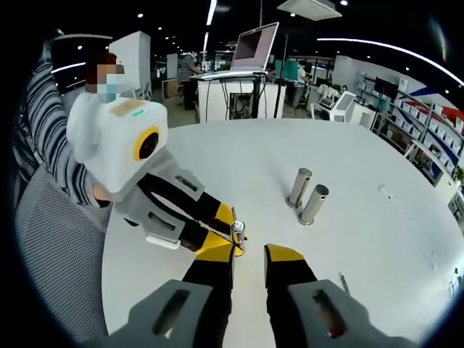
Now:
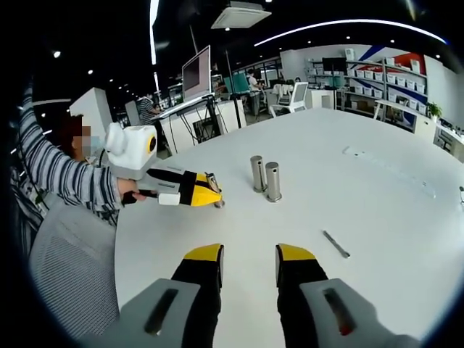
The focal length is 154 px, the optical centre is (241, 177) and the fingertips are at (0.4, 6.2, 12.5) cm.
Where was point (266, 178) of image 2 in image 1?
[308, 199]
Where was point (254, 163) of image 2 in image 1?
[300, 176]
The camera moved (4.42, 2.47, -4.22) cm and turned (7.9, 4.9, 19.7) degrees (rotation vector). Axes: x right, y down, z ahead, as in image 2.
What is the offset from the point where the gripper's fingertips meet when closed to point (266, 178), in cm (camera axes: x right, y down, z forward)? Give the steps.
In image 1: (308, 199)
Lens distortion: too large to triangulate
Estimated depth ≈ 23.4 cm
Right of the camera = (x − centre x) × depth ÷ focal length = (266 − 241) × 23.4 ÷ 154 = 3.8 cm
Down from the camera = (y − centre y) × depth ÷ focal length = (178 − 177) × 23.4 ÷ 154 = 0.2 cm
Offset = (right, down, depth) − fingertips = (3.8, 0.2, 23.4) − (0.4, 6.2, 12.5) = (3.4, -6.0, 10.9) cm
Between the fingers? no
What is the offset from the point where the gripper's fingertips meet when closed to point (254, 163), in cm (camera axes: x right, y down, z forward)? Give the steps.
In image 1: (300, 176)
Lens distortion: too large to triangulate
Estimated depth ≈ 24.8 cm
Right of the camera = (x − centre x) × depth ÷ focal length = (254 − 241) × 24.8 ÷ 154 = 2.1 cm
Down from the camera = (y − centre y) × depth ÷ focal length = (163 − 177) × 24.8 ÷ 154 = -2.3 cm
Offset = (right, down, depth) − fingertips = (2.1, -2.3, 24.8) − (0.4, 6.2, 12.5) = (1.7, -8.5, 12.3) cm
Between the fingers? no
